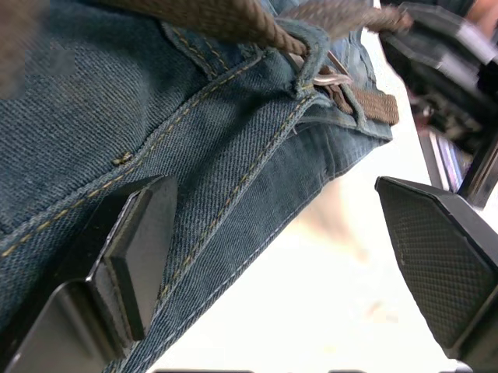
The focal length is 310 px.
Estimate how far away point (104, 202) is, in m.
0.067
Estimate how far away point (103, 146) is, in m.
0.083
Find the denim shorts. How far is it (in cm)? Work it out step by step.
Location: (215, 114)
Endpoints: (174, 341), (203, 37)
Size in pixels = √((203 − 174)² + (341 − 37)²) = 305 px
Actual size ≈ 9.8 cm
Distance from the camera = focal length × actual size ÷ size in pixels = 310 × 9.8 ÷ 305 = 10.0 cm
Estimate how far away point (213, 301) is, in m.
0.103
